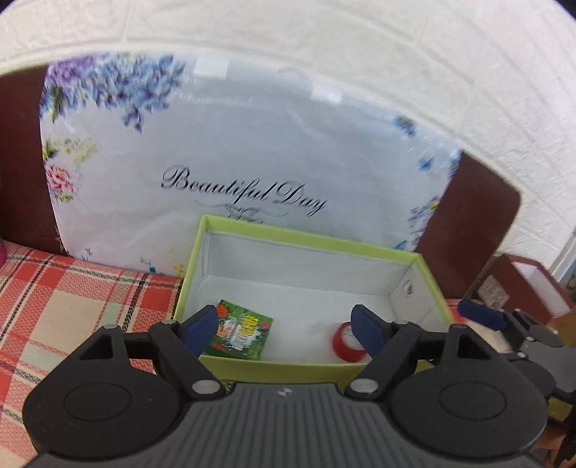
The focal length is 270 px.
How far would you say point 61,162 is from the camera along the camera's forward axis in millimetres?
204

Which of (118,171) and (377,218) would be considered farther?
(377,218)

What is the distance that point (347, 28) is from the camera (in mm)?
192

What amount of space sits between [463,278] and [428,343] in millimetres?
419

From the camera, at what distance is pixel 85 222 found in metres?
0.257

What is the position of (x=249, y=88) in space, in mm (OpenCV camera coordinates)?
(-31, -136, 204)

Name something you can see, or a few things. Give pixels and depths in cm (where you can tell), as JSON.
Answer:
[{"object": "green box", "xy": [309, 239], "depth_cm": 29.9}, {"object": "brown box", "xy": [532, 288]}, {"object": "green pack", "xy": [241, 332], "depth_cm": 25.6}, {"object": "flowered board", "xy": [234, 143], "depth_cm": 23.4}, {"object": "checked cloth", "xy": [72, 298], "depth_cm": 23.5}]

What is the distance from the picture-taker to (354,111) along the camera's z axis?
227 mm

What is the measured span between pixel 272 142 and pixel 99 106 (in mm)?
177

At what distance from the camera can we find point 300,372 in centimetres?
17.7

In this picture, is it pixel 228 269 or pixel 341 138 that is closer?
pixel 341 138

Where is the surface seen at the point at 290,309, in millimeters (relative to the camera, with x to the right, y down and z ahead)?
(8, 82, 323)

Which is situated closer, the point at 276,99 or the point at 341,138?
the point at 276,99

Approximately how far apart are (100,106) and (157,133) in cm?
6.9

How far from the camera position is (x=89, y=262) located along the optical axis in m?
0.286

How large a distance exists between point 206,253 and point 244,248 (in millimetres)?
45

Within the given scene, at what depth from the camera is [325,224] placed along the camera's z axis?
30.1 centimetres

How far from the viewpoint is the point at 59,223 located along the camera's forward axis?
25.1 cm
